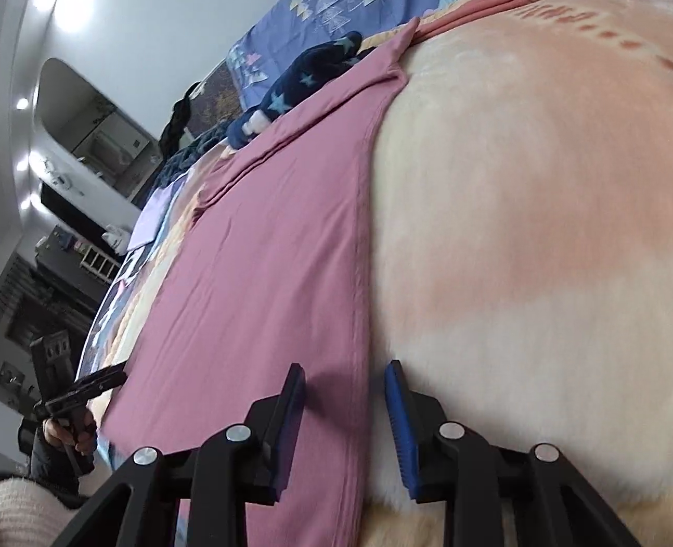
Q: Is it the spot at pixel 92,265 or the spot at pixel 112,304 that's closer to the camera?
A: the spot at pixel 112,304
Q: Is it the spot at pixel 157,411 or the spot at pixel 389,357 that's closer to the camera?
A: the spot at pixel 389,357
Q: Is it the spot at pixel 578,74 or the spot at pixel 224,370 that's closer to the camera?
A: the spot at pixel 578,74
Q: How far away from the viewer does the spot at pixel 263,380 sit? Give it in meters. Round it.
A: 0.15 m
